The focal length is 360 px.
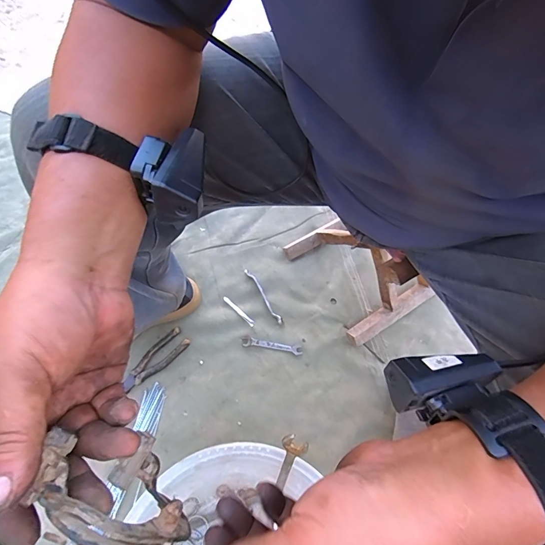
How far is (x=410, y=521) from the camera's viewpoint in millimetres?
173

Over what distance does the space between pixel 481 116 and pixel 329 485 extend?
0.199 meters

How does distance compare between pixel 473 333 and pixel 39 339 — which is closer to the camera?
pixel 39 339

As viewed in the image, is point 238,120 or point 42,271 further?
point 238,120

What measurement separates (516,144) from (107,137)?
233 mm

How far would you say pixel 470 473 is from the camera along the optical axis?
7.12 inches

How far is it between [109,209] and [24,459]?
140mm

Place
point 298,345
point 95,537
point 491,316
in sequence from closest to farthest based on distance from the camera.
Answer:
1. point 95,537
2. point 491,316
3. point 298,345

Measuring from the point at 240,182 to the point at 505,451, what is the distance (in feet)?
1.022

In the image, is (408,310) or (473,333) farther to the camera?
(408,310)

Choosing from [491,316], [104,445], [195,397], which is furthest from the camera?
[195,397]

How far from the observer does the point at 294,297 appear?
76.8cm

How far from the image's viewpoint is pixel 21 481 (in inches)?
6.44

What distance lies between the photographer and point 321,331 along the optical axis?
739 millimetres

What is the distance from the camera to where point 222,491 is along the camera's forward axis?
597 mm

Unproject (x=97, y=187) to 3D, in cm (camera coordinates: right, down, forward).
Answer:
(-10.9, -5.3, 22.3)

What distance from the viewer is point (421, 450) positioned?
201 millimetres

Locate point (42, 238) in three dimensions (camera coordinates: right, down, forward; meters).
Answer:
(-0.130, -0.020, 0.203)

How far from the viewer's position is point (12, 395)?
16.7 cm

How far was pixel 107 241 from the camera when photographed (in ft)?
0.739

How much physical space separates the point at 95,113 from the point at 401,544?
0.964 feet

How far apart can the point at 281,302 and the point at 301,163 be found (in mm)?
411

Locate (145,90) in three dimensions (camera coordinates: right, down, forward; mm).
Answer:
(-86, -123, 242)
